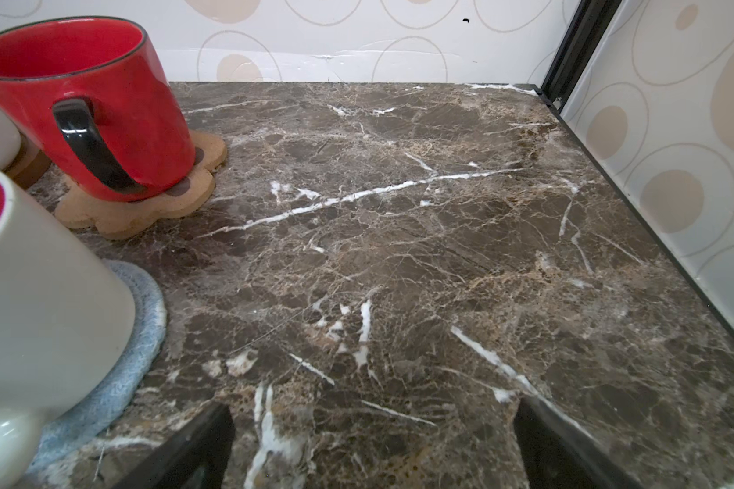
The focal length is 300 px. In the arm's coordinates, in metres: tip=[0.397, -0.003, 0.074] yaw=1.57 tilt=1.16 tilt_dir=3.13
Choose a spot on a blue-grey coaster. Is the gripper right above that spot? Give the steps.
Blue-grey coaster: pixel (81, 423)
Where the gripper would land: (367, 447)
Error right in the picture ≈ -0.136 m
Error up in the picture ≈ 0.009 m
Picture right, in the arm's axes = (cos(yaw), sin(yaw)) = (cos(1.57), sin(1.57)) = (0.001, 1.000)
Picture up, in the arm's axes = (-sin(yaw), cos(yaw)) = (-1.000, 0.001)
Move = error right · picture right + error up · picture up = -0.136 · (0.001, 1.000) + 0.009 · (-1.000, 0.001) = (-0.009, -0.136) m
Target = tip + move = (0.397, -0.003) + (-0.009, -0.136) = (0.388, -0.139) m
Length of the move = √((-0.009)² + (-0.136)²) = 0.136 m
Lined up (within 0.02 m)? 0.136 ≥ 0.02, so no
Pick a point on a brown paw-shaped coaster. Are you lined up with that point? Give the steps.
Brown paw-shaped coaster: pixel (119, 219)
Where the gripper would land: (367, 447)
Error right in the picture ≈ -0.179 m
Error up in the picture ≈ 0.129 m
Picture right, in the arm's axes = (cos(yaw), sin(yaw)) = (cos(1.57), sin(1.57)) = (0.001, 1.000)
Picture up, in the arm's axes = (-sin(yaw), cos(yaw)) = (-1.000, 0.001)
Move = error right · picture right + error up · picture up = -0.179 · (0.001, 1.000) + 0.129 · (-1.000, 0.001) = (-0.129, -0.179) m
Target = tip + move = (0.397, -0.003) + (-0.129, -0.179) = (0.268, -0.182) m
Length of the move = √((-0.129)² + (-0.179)²) = 0.221 m
Lined up (within 0.02 m)? 0.221 ≥ 0.02, so no
